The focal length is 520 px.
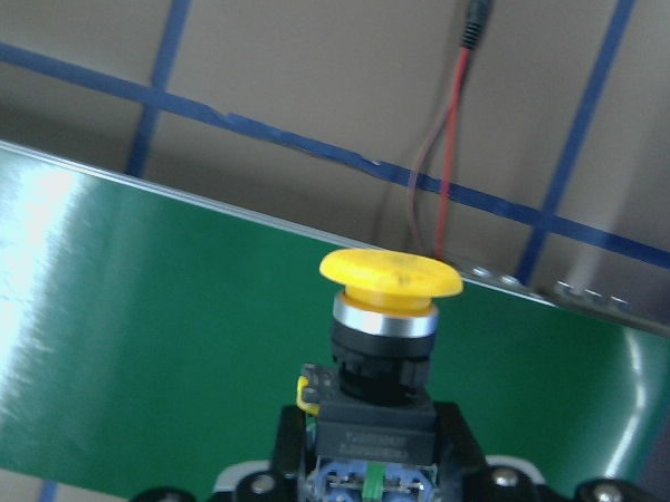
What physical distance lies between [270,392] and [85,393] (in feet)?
0.28

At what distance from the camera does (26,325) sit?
23.4cm

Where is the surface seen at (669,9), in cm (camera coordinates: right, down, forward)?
(18.9, -13.7, 29.2)

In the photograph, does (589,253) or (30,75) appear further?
(589,253)

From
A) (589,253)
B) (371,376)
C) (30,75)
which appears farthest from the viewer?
(589,253)

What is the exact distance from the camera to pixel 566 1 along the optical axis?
0.950ft

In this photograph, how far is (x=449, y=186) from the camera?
30.4 cm

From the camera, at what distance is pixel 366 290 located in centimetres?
15.0

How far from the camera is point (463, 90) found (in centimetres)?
29.5

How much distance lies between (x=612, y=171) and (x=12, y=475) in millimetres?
412

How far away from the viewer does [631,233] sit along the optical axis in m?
0.31

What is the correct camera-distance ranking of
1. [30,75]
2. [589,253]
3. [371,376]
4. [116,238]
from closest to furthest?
[371,376] → [116,238] → [30,75] → [589,253]

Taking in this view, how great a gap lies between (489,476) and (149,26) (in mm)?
277

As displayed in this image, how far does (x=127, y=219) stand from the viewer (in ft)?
0.75

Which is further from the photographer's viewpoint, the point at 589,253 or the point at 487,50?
the point at 589,253

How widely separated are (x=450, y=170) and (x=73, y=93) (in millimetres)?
217

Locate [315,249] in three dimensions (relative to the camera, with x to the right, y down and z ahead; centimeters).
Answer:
(-0.9, -0.1, 23.4)

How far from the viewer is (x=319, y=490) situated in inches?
5.59

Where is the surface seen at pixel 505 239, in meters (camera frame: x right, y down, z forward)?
(0.101, -0.007, 0.311)

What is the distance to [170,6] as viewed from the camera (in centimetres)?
28.1

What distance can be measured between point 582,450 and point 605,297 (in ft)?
0.34

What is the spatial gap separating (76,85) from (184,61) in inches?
2.43
